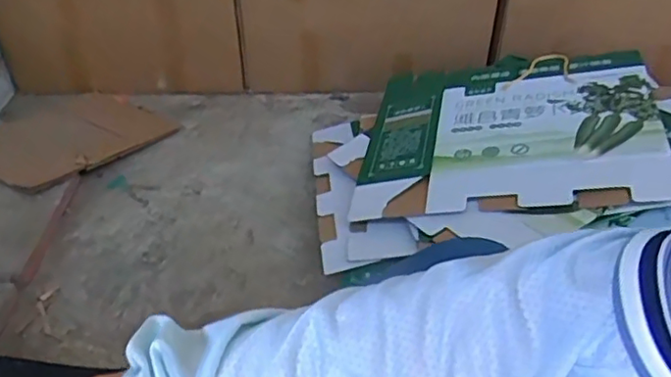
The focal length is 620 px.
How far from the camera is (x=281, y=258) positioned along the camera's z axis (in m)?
1.088

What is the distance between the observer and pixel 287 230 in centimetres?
114.1

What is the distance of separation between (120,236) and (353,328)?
3.113ft

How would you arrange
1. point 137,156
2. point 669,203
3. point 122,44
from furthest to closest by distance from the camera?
point 122,44 → point 137,156 → point 669,203

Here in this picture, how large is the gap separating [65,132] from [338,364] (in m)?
1.184

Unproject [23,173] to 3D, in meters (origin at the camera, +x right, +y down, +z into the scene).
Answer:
(-0.611, -0.029, 1.182)

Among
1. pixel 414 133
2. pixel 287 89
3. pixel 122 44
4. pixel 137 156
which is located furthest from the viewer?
pixel 287 89

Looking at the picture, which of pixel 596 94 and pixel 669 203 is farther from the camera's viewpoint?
pixel 596 94

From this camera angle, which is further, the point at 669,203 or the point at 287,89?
the point at 287,89

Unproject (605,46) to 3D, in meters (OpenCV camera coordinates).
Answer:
(0.692, -0.364, 1.620)

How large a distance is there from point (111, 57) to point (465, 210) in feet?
3.176

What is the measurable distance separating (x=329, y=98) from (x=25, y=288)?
79.6cm

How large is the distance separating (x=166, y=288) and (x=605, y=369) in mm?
889

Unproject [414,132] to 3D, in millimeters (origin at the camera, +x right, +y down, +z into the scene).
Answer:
(143, -102, 1132)

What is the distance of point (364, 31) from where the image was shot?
4.867ft

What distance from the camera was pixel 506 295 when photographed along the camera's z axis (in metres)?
0.257

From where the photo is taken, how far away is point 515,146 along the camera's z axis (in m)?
1.017

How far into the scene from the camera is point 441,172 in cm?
101.8

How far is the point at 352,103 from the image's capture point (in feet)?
4.896

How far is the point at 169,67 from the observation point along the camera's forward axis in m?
1.487

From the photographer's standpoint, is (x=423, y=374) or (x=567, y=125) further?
(x=567, y=125)

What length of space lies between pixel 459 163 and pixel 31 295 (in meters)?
0.748

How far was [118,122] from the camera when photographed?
137.9cm
